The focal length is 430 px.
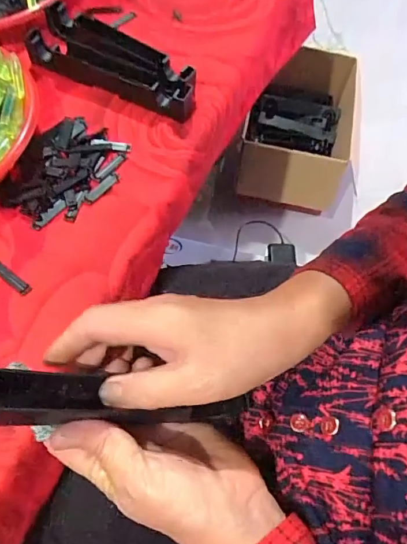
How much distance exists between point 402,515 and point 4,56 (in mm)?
526

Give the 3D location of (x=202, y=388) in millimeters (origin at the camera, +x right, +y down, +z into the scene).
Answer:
(-1, 63, 225)

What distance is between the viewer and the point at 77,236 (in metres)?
0.40

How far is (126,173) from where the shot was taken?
0.44 m

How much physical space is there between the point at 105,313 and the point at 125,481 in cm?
9.5

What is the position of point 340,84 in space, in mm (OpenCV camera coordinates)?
(354, -479, 1188)

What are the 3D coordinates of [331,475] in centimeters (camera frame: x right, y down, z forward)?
(7.7, 12.3, 24.9)

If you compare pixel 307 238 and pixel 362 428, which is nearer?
pixel 362 428

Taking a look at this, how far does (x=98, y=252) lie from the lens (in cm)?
39.4

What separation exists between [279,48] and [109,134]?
39.6 cm

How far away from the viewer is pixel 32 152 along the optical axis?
0.43m

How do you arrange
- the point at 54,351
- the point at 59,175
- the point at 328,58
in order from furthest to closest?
1. the point at 328,58
2. the point at 59,175
3. the point at 54,351

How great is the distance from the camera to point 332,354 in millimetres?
296

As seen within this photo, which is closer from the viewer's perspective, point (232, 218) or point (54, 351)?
point (54, 351)

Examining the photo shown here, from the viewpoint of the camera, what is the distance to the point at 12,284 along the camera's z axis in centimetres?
37.4

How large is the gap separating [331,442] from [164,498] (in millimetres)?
108

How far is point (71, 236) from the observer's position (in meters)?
0.40

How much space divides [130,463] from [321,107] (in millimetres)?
1111

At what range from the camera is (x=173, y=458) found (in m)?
0.24

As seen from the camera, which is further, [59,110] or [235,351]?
[59,110]

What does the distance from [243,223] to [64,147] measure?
24.95 inches

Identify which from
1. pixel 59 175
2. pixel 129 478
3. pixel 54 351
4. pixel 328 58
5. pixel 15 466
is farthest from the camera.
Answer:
pixel 328 58

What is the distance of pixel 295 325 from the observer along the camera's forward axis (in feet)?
0.79
